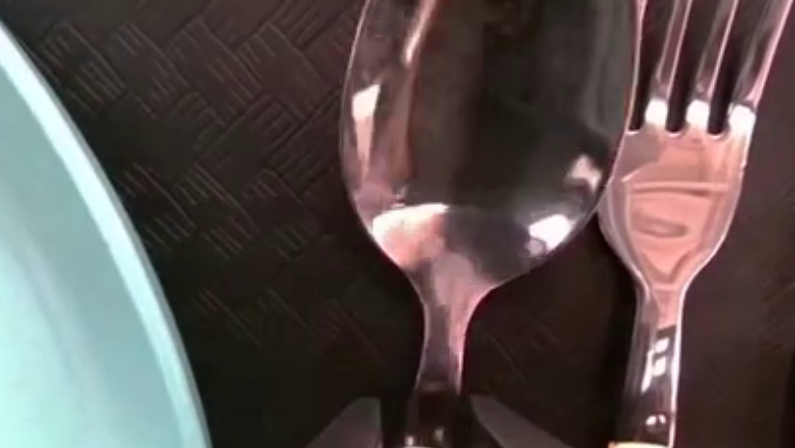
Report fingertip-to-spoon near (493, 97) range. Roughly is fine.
About 5 centimetres.
